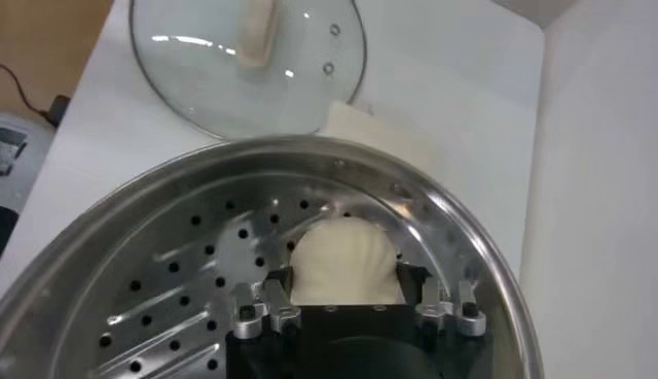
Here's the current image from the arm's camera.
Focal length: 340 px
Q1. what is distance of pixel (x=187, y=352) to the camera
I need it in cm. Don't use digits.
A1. Twenty-two centimetres.

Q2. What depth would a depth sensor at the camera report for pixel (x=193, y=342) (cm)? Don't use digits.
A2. Twenty-two centimetres.

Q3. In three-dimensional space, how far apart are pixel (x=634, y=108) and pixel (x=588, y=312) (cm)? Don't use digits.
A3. Twenty-five centimetres.

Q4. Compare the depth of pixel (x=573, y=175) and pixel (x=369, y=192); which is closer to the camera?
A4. Pixel (x=369, y=192).

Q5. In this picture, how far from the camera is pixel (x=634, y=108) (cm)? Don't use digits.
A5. Forty centimetres.

